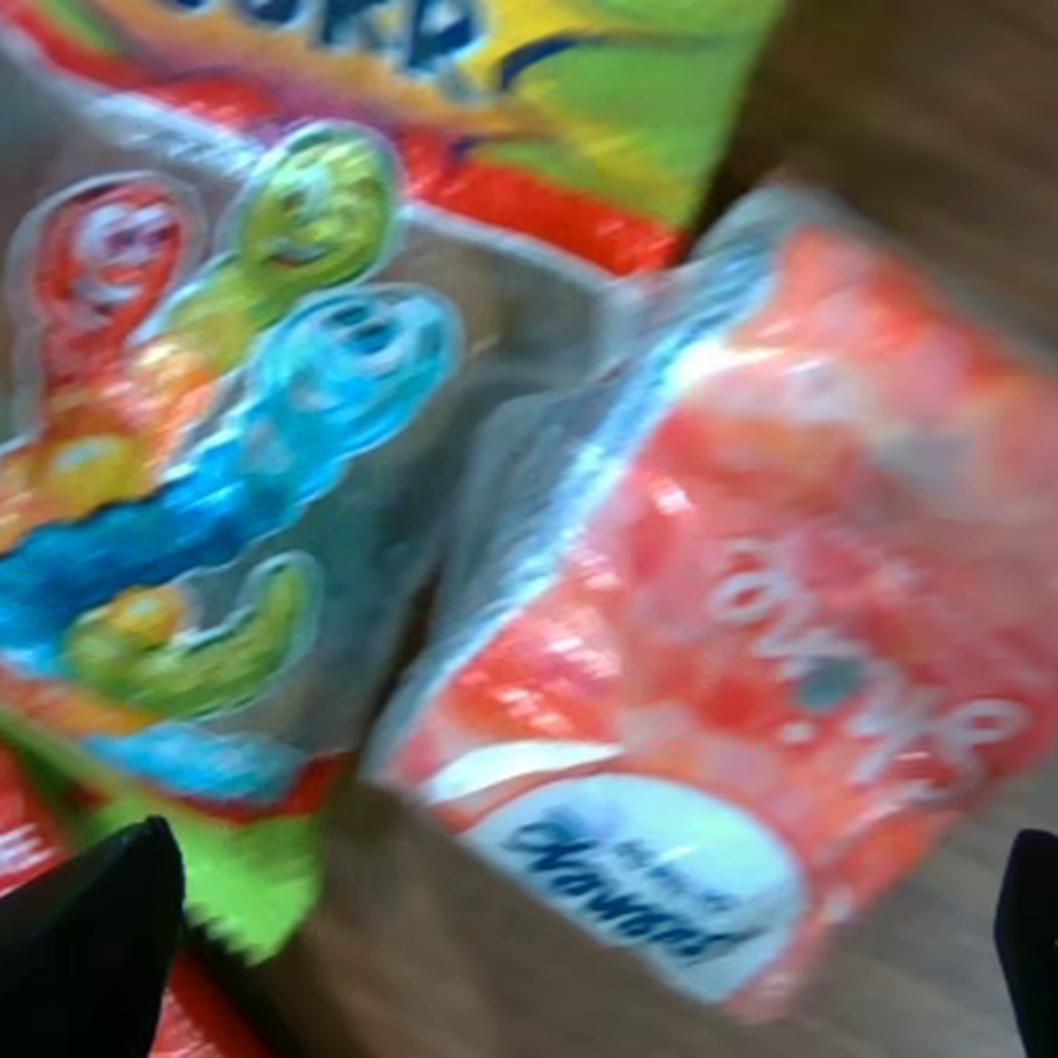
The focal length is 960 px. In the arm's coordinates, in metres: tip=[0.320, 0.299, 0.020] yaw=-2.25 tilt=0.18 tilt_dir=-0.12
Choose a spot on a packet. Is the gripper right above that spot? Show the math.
Packet: at (841, 559)
Where the gripper would land: (585, 875)
Offset right in the picture ≈ 0.022 m
Offset up in the picture ≈ 0.035 m
Picture right, in the arm's axes = (cos(yaw), sin(yaw)) = (cos(-2.25), sin(-2.25)) = (-0.628, -0.778)
Picture up, in the arm's axes = (-sin(yaw), cos(yaw)) = (0.778, -0.628)
Move = offset right * picture right + offset up * picture up = 0.022 * (-0.628, -0.778) + 0.035 * (0.778, -0.628) = (0.013, -0.039) m
New position = tip + move = (0.320, 0.299) + (0.013, -0.039) = (0.333, 0.260) m
Distance to move = sqrt(0.013^2 + (-0.039)^2) = 0.041 m
Lined up (within 0.02 m)? 0.041 >= 0.02, so no
